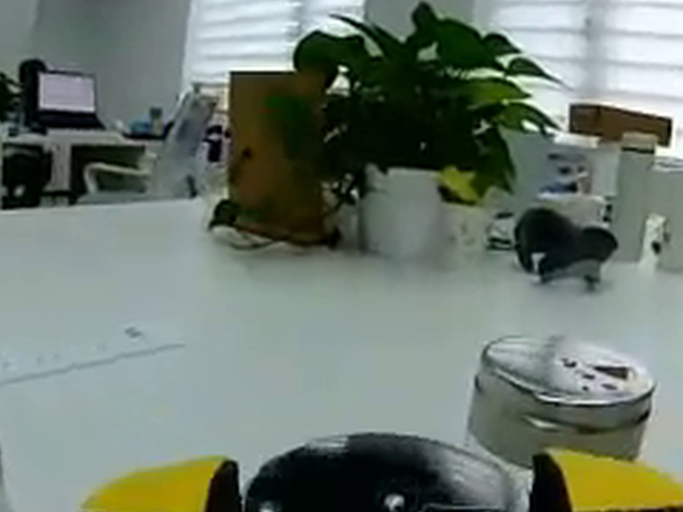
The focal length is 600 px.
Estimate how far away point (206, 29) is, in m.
3.939
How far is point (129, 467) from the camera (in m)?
0.269
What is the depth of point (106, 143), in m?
2.698
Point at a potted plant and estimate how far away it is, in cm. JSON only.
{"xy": [419, 106], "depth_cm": 79.7}
